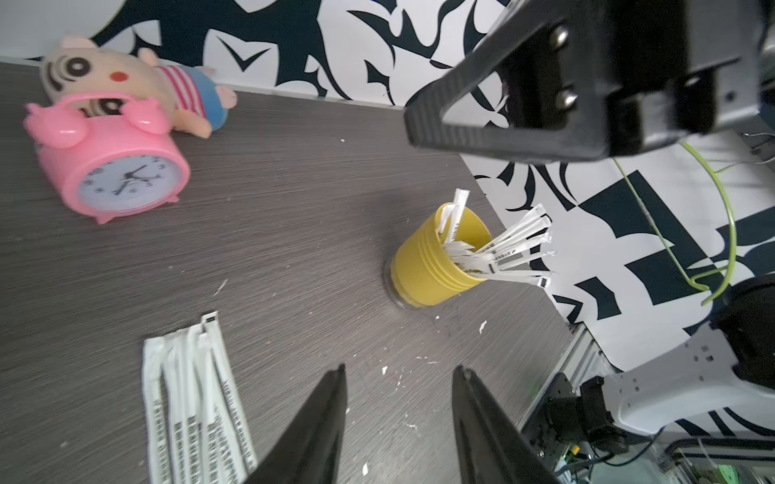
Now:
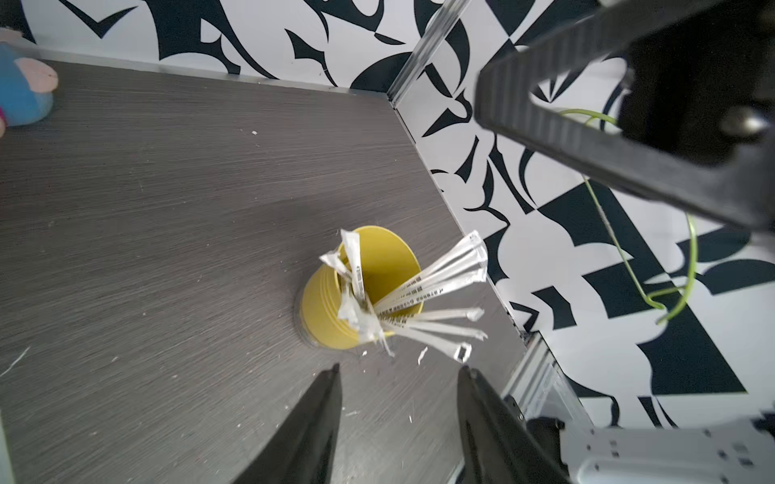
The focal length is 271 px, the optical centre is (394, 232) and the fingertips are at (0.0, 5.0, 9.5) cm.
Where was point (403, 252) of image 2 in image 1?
[477, 227]
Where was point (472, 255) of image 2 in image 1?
[538, 223]
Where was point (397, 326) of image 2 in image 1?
[488, 274]
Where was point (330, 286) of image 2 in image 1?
[430, 242]
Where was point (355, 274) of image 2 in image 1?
[452, 232]
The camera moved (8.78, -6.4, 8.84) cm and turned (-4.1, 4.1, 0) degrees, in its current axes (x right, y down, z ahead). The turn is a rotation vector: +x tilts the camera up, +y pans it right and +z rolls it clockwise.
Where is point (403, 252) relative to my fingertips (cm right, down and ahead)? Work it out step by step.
Match in image 1: (477, 227)
Lens distortion: small
Corrected for the turn = (477, 227) rotated by (4.1, -4.1, 0) degrees = (456, 208)
Disparity in x = 456 − 403 = 53 px
Pixels from centre = 456 − 394 = 62 px
Depth = (focal length × move right − pixels from centre × move ahead) / disparity = (271 × 8.78 − 62 × 8.84) / 53 = (2379.38 − 548.08) / 53 = 1831.3 / 53 = 34.6 cm
Right of the camera ≈ 1.0 cm
Down from the camera ≈ 2.4 cm
From the fingertips = (right, down, depth) − fingertips = (1.0, 2.4, 34.6) − (0.0, 5.0, 9.5) = (1.0, -2.6, 25.1) cm
Between the fingers? no
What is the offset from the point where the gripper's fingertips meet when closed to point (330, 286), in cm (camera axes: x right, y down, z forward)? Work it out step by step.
Match in image 1: (430, 242)
Lens distortion: small
Corrected for the turn = (430, 242) rotated by (4.1, -4.1, 0) degrees = (410, 223)
Disparity in x = 410 − 330 = 80 px
Pixels from centre = 410 − 394 = 16 px
Depth = (focal length × move right − pixels from centre × move ahead) / disparity = (271 × 8.78 − 16 × 8.84) / 80 = (2379.38 − 141.44) / 80 = 2237.94 / 80 = 28.0 cm
Right of the camera ≈ -6.7 cm
Down from the camera ≈ 5.3 cm
From the fingertips = (right, down, depth) − fingertips = (-6.7, 5.3, 28.0) − (0.0, 5.0, 9.5) = (-6.7, 0.3, 18.5) cm
Between the fingers? no
